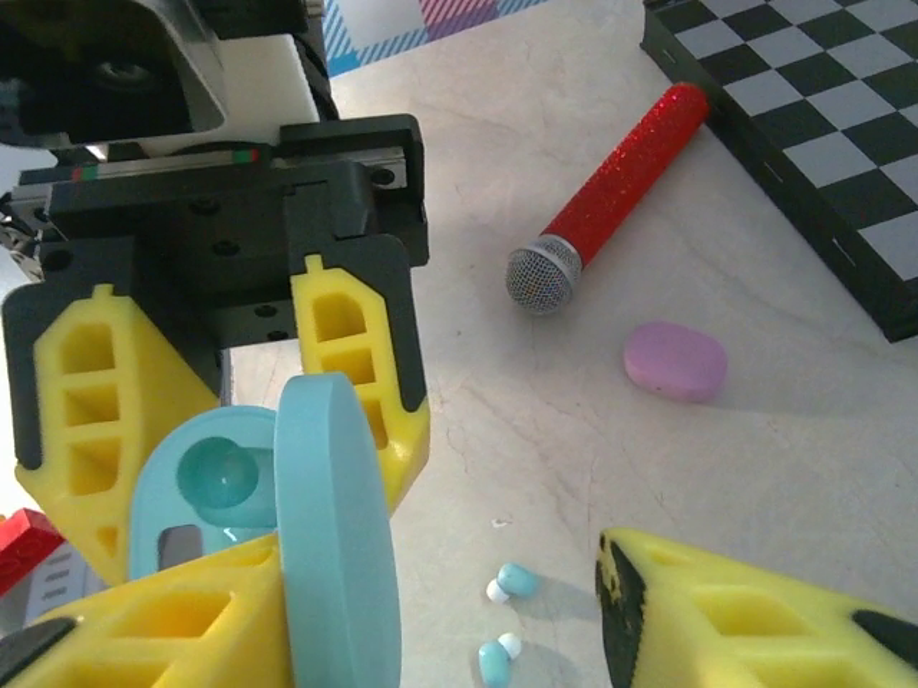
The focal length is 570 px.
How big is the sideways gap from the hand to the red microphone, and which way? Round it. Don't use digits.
Right: eleven centimetres.
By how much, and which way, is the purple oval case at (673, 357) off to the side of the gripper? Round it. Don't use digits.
Right: thirteen centimetres.
